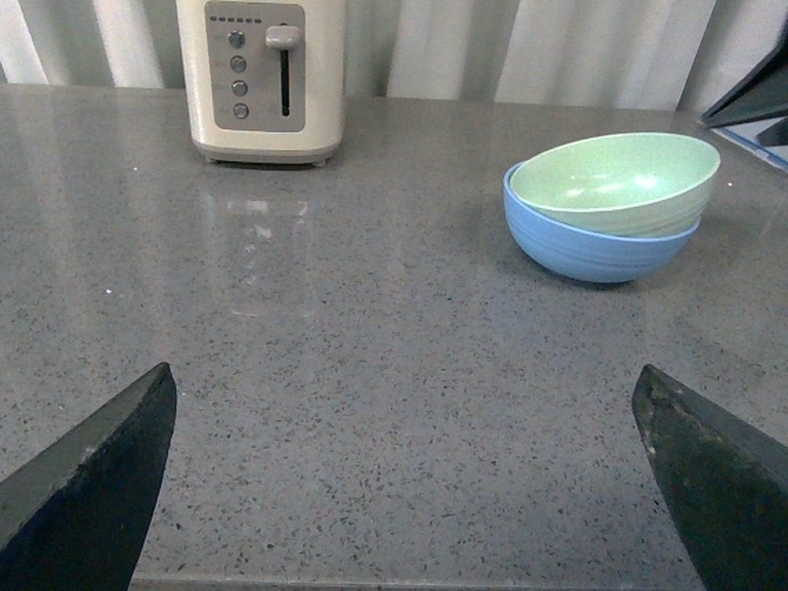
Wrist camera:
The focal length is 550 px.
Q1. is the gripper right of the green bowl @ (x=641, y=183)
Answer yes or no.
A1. No

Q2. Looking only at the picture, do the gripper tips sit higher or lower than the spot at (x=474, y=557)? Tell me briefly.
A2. In the picture, the gripper tips appear higher than the spot at (x=474, y=557).

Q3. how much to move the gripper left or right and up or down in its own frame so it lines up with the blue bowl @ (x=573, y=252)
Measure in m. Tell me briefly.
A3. You'd move 0.140 m to the right and 0.103 m down.

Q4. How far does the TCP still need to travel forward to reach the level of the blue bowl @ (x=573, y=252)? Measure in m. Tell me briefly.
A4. Something like 0.241 m.

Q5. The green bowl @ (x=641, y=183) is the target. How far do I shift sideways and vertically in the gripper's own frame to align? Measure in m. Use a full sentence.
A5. The gripper should go 0.221 m to the right and 0.087 m down.

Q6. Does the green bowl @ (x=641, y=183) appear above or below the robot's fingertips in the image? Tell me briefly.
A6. The green bowl @ (x=641, y=183) appears above the robot's fingertips in the image.

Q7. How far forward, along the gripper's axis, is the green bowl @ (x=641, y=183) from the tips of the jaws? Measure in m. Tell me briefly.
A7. Estimated 0.325 m.

